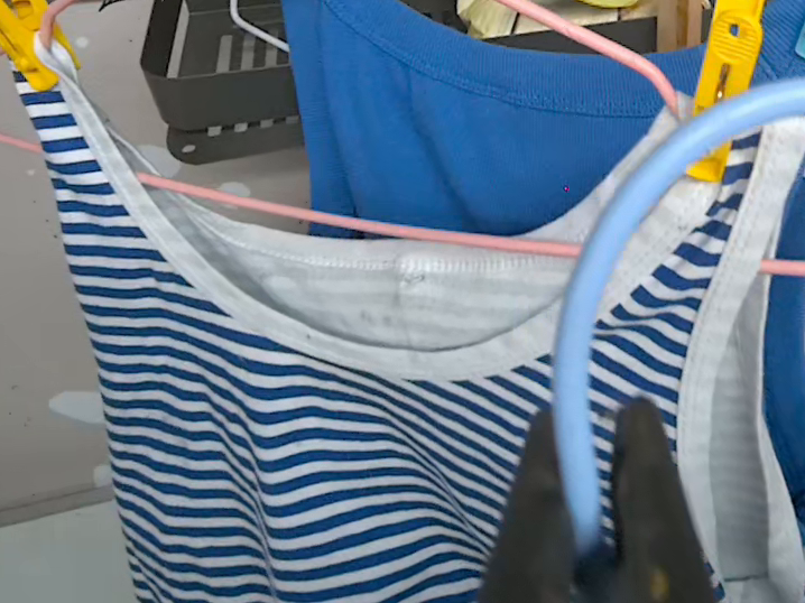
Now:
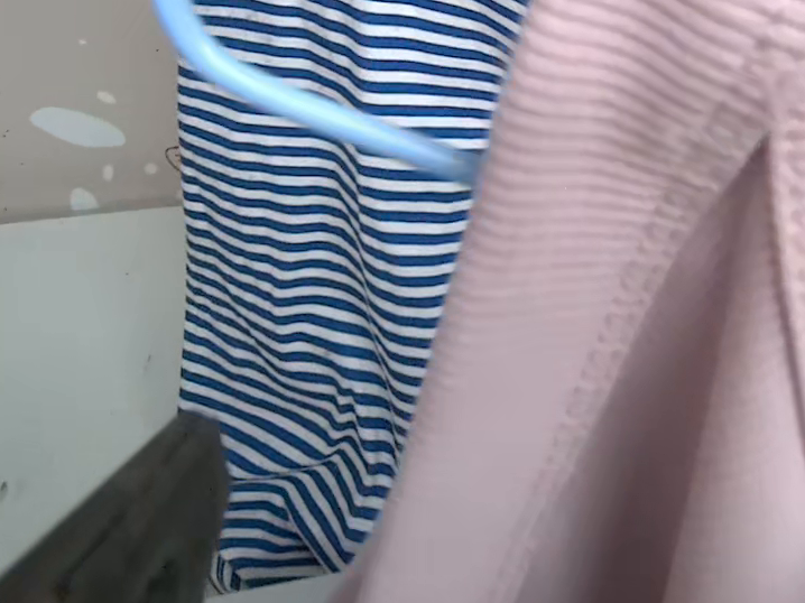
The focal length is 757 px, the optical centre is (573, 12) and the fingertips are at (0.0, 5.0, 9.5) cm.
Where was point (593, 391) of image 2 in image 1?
out of view
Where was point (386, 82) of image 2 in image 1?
[290, 502]
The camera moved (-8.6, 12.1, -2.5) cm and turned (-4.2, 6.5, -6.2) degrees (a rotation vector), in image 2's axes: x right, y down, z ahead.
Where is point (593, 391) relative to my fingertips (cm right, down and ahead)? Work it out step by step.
Match in image 1: out of view, so can't triangulate
Estimated depth ≈ 8.6 cm
Right of the camera ≈ 0.2 cm
Down from the camera ≈ 4.0 cm
From the fingertips = (right, down, depth) - fingertips = (0.2, 4.0, 8.6) - (0.0, 5.0, 9.5) = (0.2, -1.0, -0.9) cm
Between the fingers? maybe
